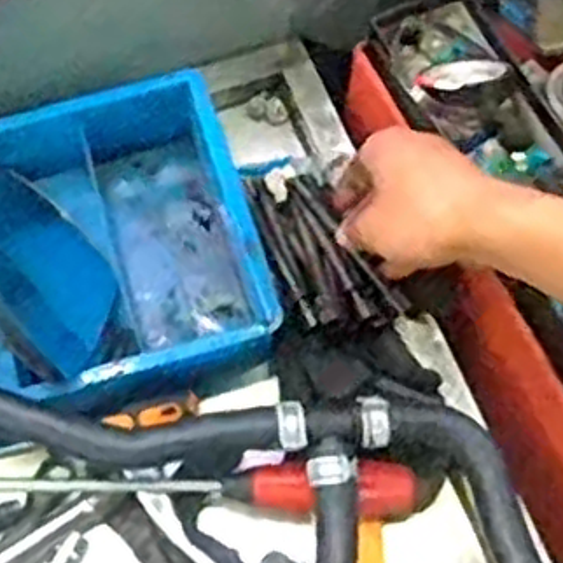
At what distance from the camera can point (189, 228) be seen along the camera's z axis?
0.759 meters

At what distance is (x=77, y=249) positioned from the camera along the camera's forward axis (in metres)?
0.737

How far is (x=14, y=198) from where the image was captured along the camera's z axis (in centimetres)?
72.6

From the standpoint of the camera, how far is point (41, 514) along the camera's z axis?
703mm

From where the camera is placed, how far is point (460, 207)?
22.54 inches

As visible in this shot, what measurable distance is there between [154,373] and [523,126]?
302 mm

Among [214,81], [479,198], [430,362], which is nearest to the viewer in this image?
[479,198]

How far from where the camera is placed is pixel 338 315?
684 mm

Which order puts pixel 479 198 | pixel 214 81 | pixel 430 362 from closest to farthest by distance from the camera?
pixel 479 198 < pixel 430 362 < pixel 214 81

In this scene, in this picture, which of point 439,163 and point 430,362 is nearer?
point 439,163

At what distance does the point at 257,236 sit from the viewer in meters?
0.686

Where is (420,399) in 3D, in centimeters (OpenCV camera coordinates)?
(8.5, 7.2, 66.6)

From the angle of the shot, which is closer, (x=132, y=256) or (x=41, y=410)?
(x=41, y=410)

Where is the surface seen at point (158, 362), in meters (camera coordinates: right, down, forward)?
(-0.079, 0.051, 0.663)

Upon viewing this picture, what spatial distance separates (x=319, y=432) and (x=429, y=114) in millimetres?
222

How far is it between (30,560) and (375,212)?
1.034ft

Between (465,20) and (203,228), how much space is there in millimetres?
243

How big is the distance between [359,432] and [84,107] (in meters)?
0.292

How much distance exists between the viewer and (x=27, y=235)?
728mm

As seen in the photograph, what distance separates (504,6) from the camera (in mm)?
718

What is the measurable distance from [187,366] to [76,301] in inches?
4.42

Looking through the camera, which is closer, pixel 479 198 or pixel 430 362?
pixel 479 198

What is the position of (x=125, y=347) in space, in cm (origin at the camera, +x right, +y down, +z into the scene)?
(-10.8, 4.4, 70.6)
